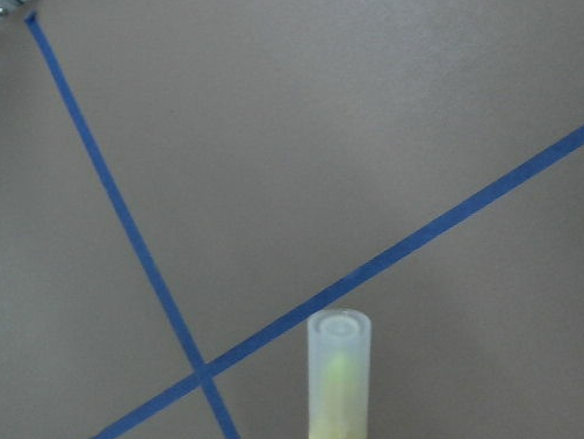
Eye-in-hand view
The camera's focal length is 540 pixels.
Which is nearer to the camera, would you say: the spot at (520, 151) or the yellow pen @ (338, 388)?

the yellow pen @ (338, 388)

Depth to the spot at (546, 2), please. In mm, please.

333 mm

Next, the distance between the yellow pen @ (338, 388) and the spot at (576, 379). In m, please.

0.215 m

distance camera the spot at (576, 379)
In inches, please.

11.9 in

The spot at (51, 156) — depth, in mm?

438 mm

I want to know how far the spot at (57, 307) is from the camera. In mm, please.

415 mm

